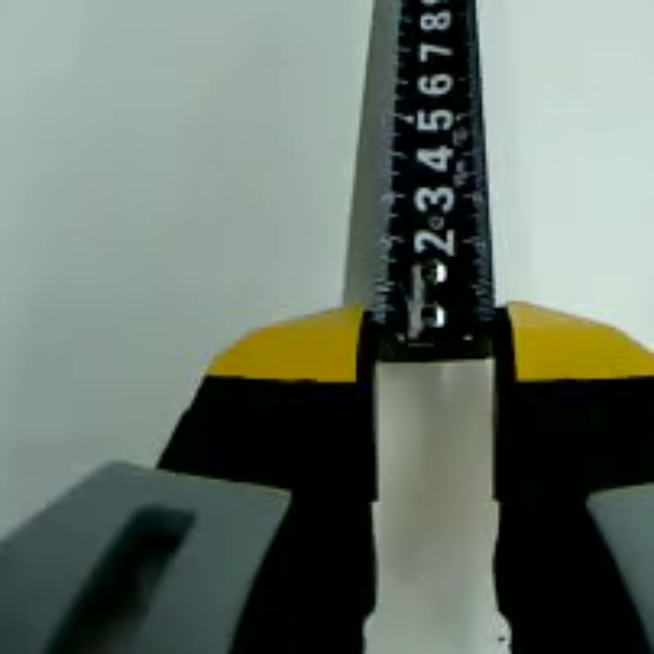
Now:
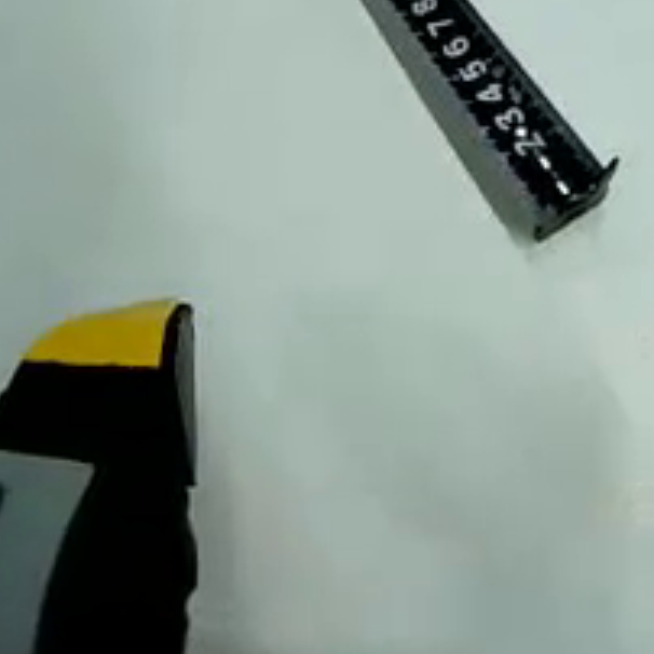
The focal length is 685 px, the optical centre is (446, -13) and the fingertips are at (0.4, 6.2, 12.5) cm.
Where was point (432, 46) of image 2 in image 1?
[408, 70]
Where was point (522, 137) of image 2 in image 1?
[433, 229]
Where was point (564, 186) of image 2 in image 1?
[440, 314]
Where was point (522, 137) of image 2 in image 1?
[433, 229]
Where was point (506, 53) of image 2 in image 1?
[479, 120]
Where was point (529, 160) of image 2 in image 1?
[419, 260]
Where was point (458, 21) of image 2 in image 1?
[456, 56]
